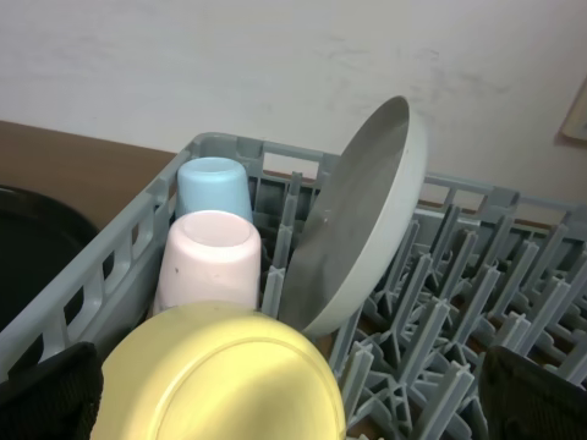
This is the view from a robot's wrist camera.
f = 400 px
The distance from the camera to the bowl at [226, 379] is 159 mm.
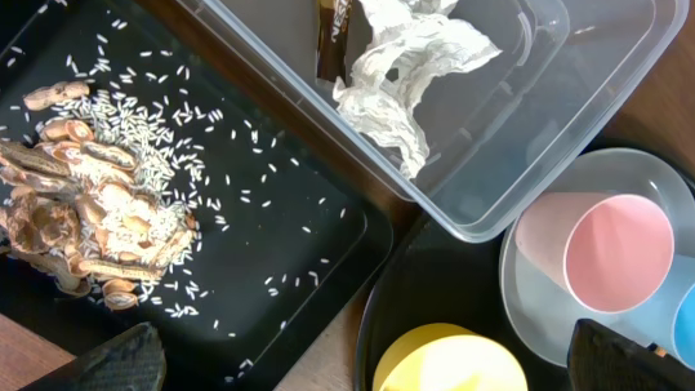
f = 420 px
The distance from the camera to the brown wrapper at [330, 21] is 253 mm.
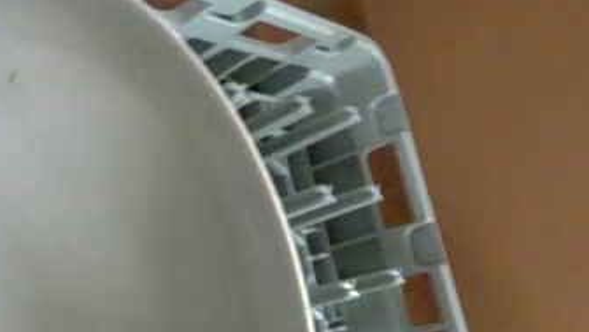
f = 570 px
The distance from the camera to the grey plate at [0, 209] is 134 mm.
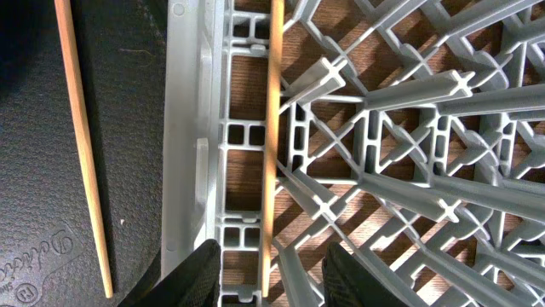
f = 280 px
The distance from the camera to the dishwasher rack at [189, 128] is 98 mm.
